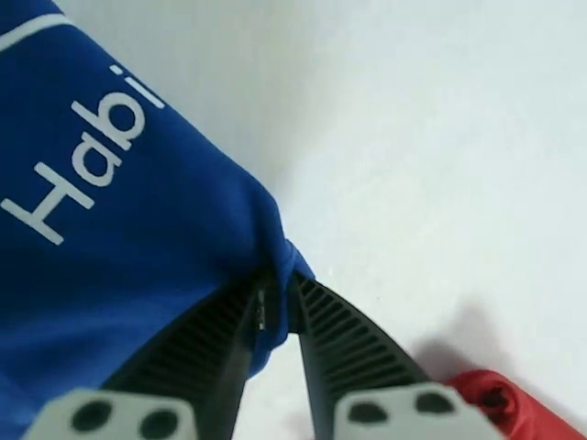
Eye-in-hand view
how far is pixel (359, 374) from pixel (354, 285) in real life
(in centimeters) 9 centimeters
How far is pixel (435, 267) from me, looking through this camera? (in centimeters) 18 centimeters
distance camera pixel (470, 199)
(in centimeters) 17 centimeters
